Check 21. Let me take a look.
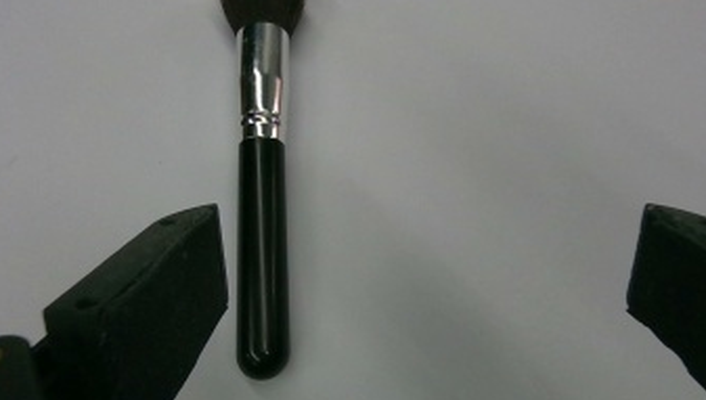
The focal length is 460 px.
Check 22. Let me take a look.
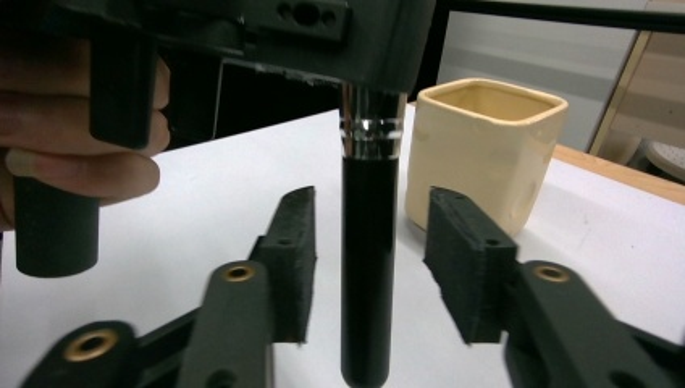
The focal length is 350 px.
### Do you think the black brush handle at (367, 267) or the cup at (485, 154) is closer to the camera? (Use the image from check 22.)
the black brush handle

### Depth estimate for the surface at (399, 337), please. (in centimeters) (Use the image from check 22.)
~20.8 centimeters

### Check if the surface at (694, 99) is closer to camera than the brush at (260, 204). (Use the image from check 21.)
no

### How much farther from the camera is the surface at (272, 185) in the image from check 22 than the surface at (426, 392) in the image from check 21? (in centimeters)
20.6 centimeters

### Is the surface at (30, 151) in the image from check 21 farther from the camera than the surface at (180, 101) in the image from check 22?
yes

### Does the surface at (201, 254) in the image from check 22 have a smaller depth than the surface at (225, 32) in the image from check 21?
no

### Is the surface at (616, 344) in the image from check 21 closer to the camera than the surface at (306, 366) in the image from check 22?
yes

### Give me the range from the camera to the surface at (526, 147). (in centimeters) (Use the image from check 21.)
~18.3 centimeters

